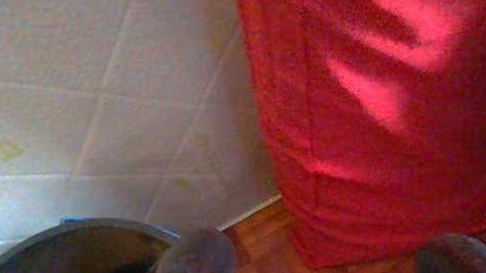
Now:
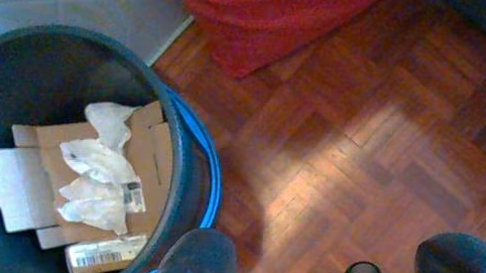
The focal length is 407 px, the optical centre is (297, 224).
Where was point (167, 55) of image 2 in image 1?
[249, 222]
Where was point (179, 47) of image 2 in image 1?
[262, 217]
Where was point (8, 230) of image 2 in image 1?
out of view
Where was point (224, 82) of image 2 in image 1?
[295, 266]
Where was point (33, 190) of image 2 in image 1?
out of view
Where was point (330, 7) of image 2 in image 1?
[427, 235]
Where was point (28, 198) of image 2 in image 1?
out of view
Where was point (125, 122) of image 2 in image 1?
out of view
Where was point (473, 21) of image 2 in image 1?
out of view
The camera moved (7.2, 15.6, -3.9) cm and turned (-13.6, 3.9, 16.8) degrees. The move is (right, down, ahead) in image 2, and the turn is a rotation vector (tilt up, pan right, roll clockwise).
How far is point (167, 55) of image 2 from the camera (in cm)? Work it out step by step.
Same point in image 1: (249, 222)
Lens distortion: small
Corrected for the turn = (249, 222) rotated by (13.6, -3.9, -16.8) degrees = (206, 143)
Shift in y = 143 − 55 = 88 px
Pixels from centre = 143 − 224 = -81 px
Depth = (focal length × move down − pixels from centre × move ahead) / shift = (407 × 15.6 − (-81) × (-3.9)) / 88 = (6349.2 − 315.9) / 88 = 6033.3 / 88 = 68.6 cm
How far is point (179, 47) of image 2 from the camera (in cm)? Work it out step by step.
Same point in image 1: (262, 217)
Lens distortion: small
Corrected for the turn = (262, 217) rotated by (13.6, -3.9, -16.8) degrees = (218, 134)
Shift in y = 134 − 47 = 87 px
Pixels from centre = 134 − 224 = -90 px
Depth = (focal length × move down − pixels from centre × move ahead) / shift = (407 × 15.6 − (-90) × (-3.9)) / 87 = (6349.2 − 351) / 87 = 5998.2 / 87 = 68.9 cm
